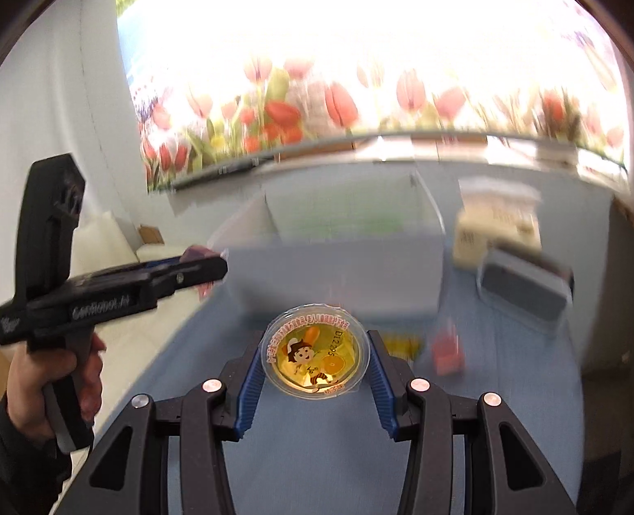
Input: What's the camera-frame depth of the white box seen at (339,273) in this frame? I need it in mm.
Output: 281 millimeters
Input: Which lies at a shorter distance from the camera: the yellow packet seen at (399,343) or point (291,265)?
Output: the yellow packet seen at (399,343)
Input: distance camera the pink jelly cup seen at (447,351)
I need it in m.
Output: 0.217 meters
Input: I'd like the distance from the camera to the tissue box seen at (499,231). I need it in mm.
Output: 277 millimeters
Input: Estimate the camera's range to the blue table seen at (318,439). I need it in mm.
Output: 189 millimeters
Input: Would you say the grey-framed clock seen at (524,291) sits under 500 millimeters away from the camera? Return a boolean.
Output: true
